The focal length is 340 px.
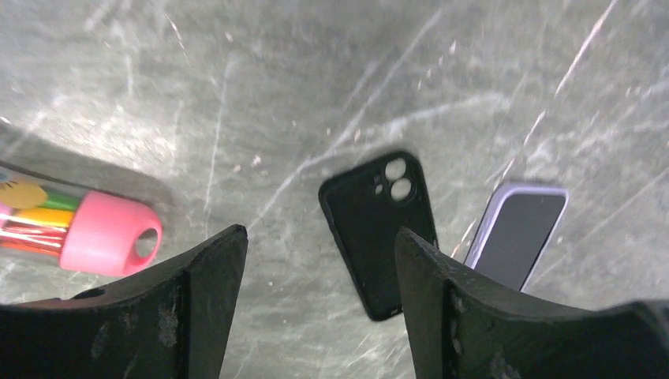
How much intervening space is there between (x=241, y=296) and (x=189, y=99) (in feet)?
0.49

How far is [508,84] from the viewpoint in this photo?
0.790ft

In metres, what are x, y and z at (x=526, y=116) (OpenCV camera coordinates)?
(0.147, -0.057, 0.258)

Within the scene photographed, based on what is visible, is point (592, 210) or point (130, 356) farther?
point (592, 210)

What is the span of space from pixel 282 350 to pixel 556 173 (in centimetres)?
28.7

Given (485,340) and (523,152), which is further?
(523,152)

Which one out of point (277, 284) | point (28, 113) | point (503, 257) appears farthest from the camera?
point (503, 257)

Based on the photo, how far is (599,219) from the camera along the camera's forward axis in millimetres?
342

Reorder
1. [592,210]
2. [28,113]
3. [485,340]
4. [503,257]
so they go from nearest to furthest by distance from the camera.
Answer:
[485,340], [28,113], [503,257], [592,210]

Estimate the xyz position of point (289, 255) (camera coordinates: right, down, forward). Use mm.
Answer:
(-33, 48, 255)

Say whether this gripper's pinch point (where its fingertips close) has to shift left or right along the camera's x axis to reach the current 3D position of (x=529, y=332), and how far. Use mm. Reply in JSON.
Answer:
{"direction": "right", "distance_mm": 34}

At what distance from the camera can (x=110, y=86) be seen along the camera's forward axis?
0.575ft

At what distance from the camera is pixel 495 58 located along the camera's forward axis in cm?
22.9

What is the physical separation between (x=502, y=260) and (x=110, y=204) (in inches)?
12.01

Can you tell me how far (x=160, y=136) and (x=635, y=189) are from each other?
1.393 feet

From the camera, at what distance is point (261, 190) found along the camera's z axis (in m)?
0.23

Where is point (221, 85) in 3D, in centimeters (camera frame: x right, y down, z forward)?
(-6.3, -5.9, 19.0)

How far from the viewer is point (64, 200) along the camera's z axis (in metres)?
0.17

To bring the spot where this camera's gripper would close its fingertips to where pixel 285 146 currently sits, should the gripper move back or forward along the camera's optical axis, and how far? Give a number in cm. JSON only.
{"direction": "forward", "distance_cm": 6.7}

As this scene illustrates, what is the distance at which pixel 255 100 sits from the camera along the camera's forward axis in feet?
0.65

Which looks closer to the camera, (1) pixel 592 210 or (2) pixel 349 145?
(2) pixel 349 145

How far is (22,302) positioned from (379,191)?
0.820 feet

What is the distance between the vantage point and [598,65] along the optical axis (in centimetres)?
25.5

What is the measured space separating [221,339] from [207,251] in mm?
34

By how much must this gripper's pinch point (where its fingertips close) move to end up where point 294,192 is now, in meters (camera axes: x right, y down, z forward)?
(-0.020, -0.017, 0.083)

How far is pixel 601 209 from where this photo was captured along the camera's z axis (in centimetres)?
33.4

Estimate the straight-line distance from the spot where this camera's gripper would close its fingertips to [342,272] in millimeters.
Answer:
138
